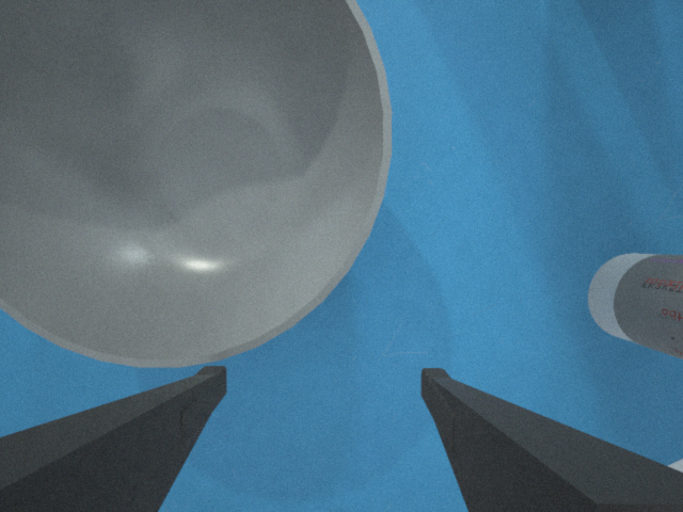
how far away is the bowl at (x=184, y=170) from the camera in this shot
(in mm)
150 mm.
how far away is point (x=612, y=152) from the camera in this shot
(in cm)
15.4 cm.
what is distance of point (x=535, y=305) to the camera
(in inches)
6.2 in.
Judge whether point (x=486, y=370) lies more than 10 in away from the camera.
No.
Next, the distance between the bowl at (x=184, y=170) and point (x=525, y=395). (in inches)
9.2 in.
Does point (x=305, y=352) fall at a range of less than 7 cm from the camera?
No.
